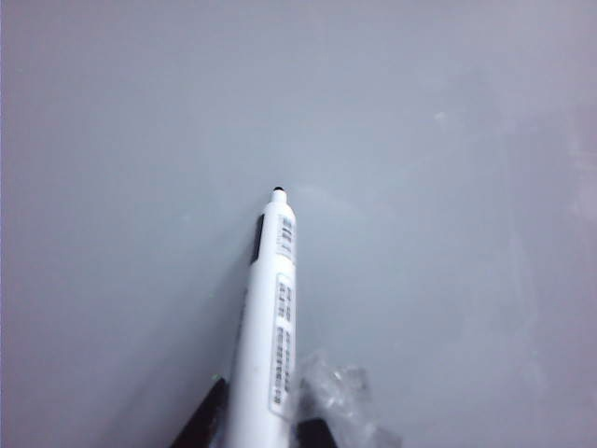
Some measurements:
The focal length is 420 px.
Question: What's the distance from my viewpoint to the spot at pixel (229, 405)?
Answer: 84 millimeters

